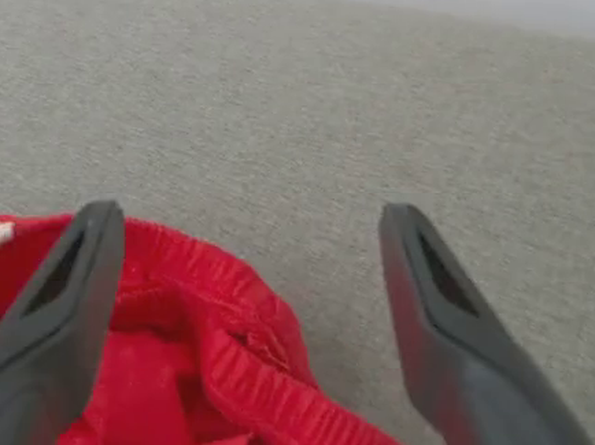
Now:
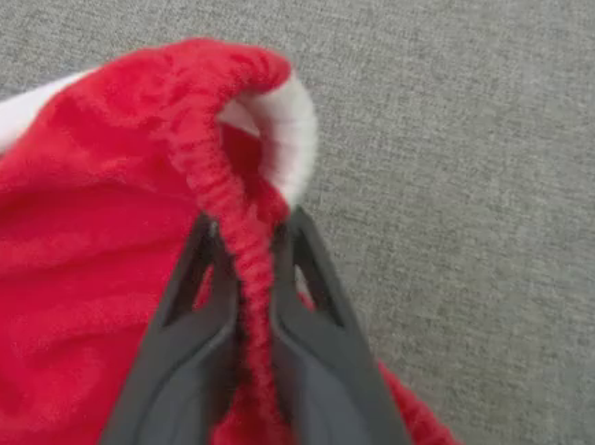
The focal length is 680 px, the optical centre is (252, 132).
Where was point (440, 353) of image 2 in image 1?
out of view
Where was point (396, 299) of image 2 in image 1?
out of view
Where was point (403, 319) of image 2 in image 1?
out of view
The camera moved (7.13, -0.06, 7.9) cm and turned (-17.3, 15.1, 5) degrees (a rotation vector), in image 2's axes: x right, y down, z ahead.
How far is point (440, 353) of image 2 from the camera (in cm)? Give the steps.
Match in image 1: out of view, so can't triangulate
Estimated depth: about 15.9 cm
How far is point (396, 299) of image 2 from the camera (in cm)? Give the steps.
Match in image 1: out of view, so can't triangulate
Estimated depth: about 16.4 cm
